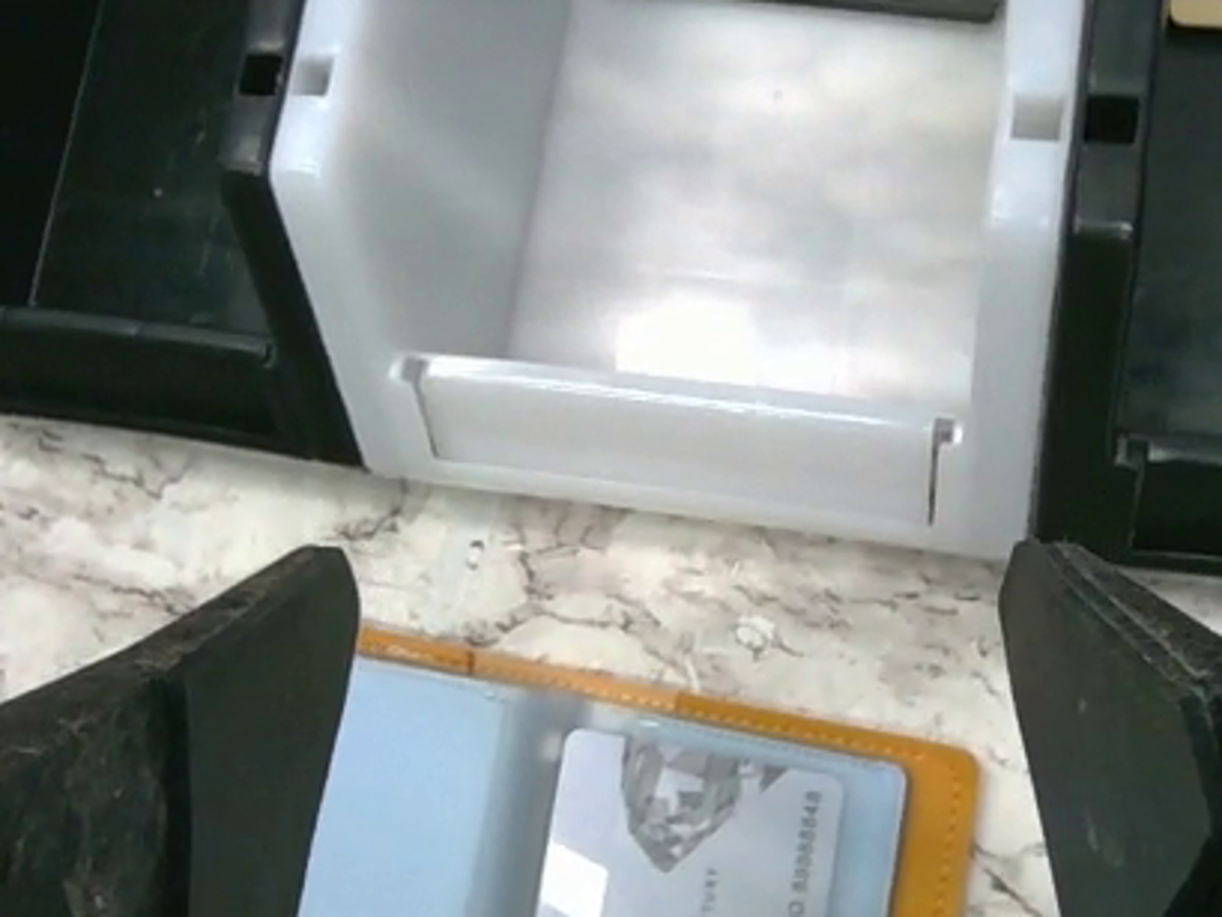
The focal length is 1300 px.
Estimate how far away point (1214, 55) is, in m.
0.250
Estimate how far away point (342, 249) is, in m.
0.208
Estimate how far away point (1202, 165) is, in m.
0.247
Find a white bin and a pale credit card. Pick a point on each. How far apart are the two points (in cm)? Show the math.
White bin: at (673, 216), depth ≈ 26.9 cm
Pale credit card: at (691, 834), depth ≈ 24.1 cm
Gap in the image plane ≈ 11.9 cm
Depth gap = 26.9 − 24.1 = 2.8 cm
Total distance = √(gap in the image plane² + depth gap²) = √(11.9² + 2.8²) = 12.2 cm
